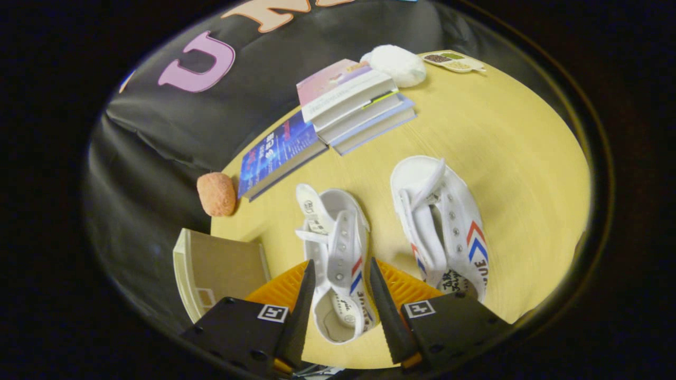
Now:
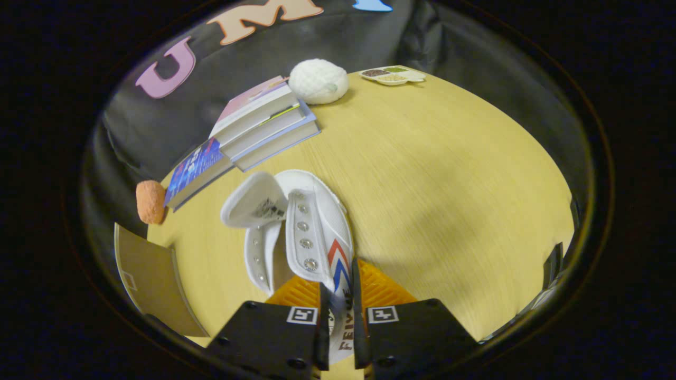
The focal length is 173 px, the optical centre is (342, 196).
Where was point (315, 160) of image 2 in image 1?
[423, 144]
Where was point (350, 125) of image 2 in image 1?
[443, 111]
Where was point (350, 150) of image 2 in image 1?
[452, 135]
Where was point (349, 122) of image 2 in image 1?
[440, 107]
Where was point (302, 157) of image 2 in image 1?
[409, 140]
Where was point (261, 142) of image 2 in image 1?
[361, 125]
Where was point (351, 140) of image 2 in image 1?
[450, 126]
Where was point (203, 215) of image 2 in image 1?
[297, 200]
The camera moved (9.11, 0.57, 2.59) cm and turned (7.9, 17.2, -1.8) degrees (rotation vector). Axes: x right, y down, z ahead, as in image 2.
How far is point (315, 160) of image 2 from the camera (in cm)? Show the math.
Match in image 1: (423, 144)
Lens distortion: too large to triangulate
Depth ~ 25.0 cm
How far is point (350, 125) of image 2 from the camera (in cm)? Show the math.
Match in image 1: (443, 111)
Lens distortion: too large to triangulate
Depth ~ 27.6 cm
